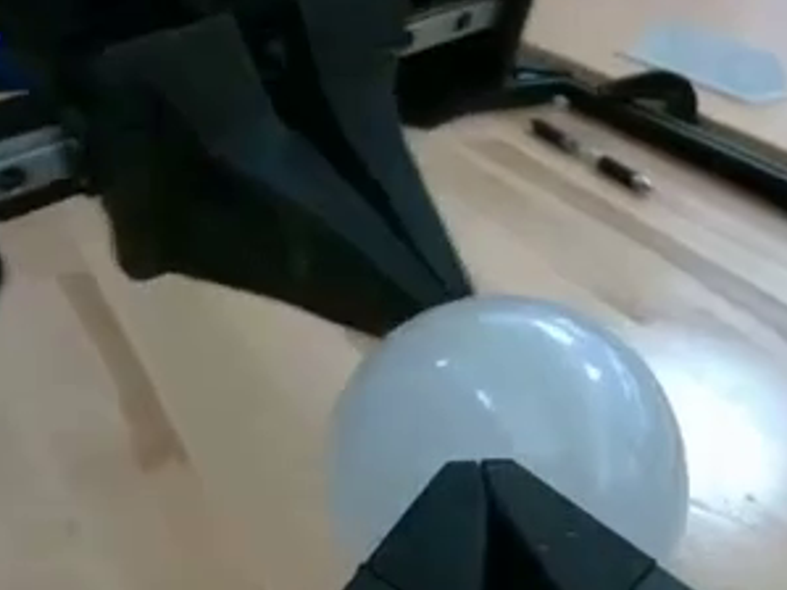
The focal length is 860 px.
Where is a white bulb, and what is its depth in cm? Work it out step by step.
Location: (496, 383)
Endpoints: (335, 426), (677, 426)
Span in pixels = 677 - 335 = 342 px
Real span ~ 5.7 cm
Distance from the camera = focal length * real span / span in pixels = 860 * 5.7 / 342 = 14.3 cm
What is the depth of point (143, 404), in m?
0.36
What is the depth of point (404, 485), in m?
0.13
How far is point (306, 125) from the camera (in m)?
0.18
